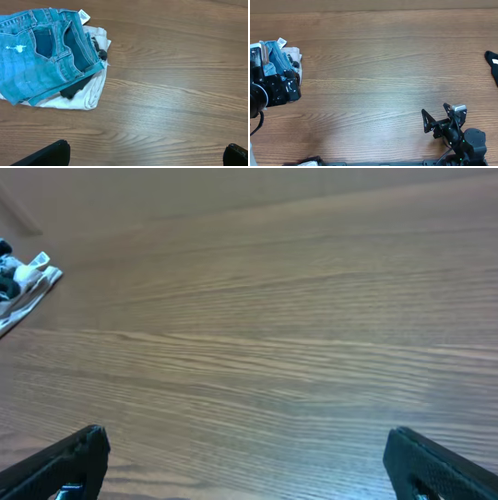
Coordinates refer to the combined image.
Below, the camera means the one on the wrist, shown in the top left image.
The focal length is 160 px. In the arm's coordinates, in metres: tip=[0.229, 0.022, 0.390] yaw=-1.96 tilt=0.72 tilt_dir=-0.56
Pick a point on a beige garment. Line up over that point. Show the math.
Beige garment: pixel (84, 96)
Going straight down, the gripper lands at: (127, 136)
Error right in the picture ~ -0.122 m
Error up in the picture ~ 0.106 m
Picture right, in the arm's axes = (cos(yaw), sin(yaw)) = (cos(-1.96), sin(-1.96)) = (-0.379, -0.925)
Picture up, in the arm's axes = (-sin(yaw), cos(yaw)) = (0.925, -0.379)
Move = error right * picture right + error up * picture up = -0.122 * (-0.379, -0.925) + 0.106 * (0.925, -0.379) = (0.144, 0.073) m
Goal = tip + move = (0.229, 0.022) + (0.144, 0.073) = (0.373, 0.095) m
Distance to move = sqrt(0.144**2 + 0.073**2) = 0.161 m
Lined up to begin with (within 0.02 m)? 0.161 >= 0.02, so no
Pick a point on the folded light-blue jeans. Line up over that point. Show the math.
Folded light-blue jeans: pixel (36, 50)
Going straight down, the gripper lands at: (127, 136)
Error right in the picture ~ -0.230 m
Error up in the picture ~ 0.199 m
Picture right, in the arm's axes = (cos(yaw), sin(yaw)) = (cos(-1.96), sin(-1.96)) = (-0.379, -0.925)
Picture up, in the arm's axes = (-sin(yaw), cos(yaw)) = (0.925, -0.379)
Move = error right * picture right + error up * picture up = -0.230 * (-0.379, -0.925) + 0.199 * (0.925, -0.379) = (0.271, 0.137) m
Goal = tip + move = (0.229, 0.022) + (0.271, 0.137) = (0.500, 0.159) m
Distance to move = sqrt(0.271**2 + 0.137**2) = 0.304 m
Lined up to begin with (within 0.02 m)? 0.304 >= 0.02, so no
